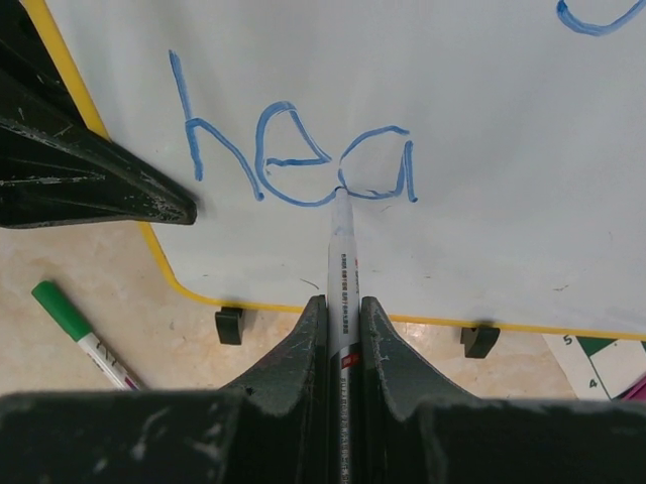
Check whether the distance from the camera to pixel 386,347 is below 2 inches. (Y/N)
N
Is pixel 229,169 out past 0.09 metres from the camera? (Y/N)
Y
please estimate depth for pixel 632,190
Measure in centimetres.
16.5 centimetres
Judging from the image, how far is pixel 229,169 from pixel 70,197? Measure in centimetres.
6.7 centimetres
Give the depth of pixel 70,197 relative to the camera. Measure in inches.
7.3 inches
